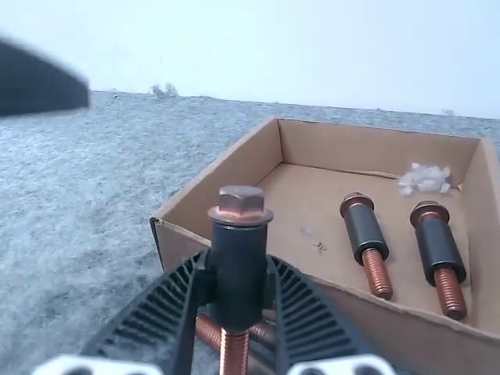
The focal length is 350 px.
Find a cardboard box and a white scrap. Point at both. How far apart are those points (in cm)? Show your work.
Cardboard box: at (367, 152), depth ≈ 26.8 cm
White scrap: at (426, 177), depth ≈ 24.4 cm
Gap across the image ≈ 3.8 cm
Depth gap = 26.8 - 24.4 = 2.4 cm
Straight-line distance = √(gap across the image² + depth gap²) = √(3.8² + 2.4²) = 4.5 cm
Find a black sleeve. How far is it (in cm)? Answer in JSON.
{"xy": [236, 262], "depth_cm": 10.9}
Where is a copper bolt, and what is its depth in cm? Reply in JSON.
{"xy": [241, 201], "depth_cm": 10.7}
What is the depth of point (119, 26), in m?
0.504
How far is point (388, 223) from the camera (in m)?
0.222
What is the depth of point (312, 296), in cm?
9.8
